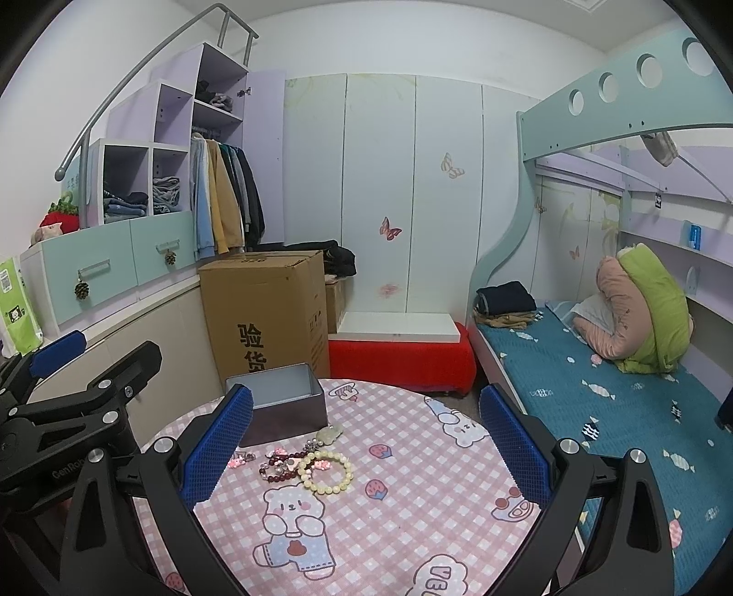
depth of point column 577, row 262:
148.8 centimetres
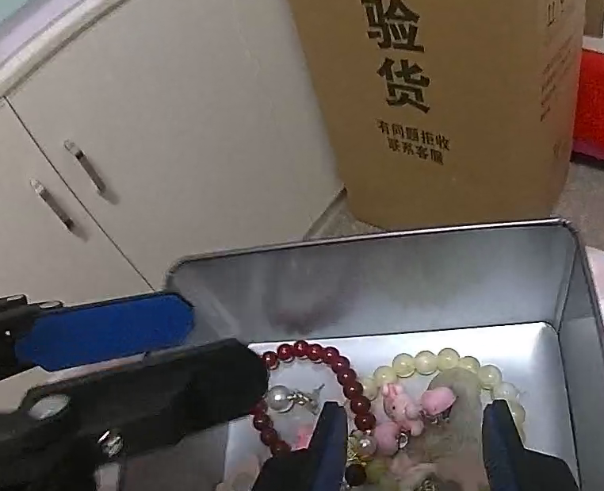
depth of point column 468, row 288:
17.1 centimetres
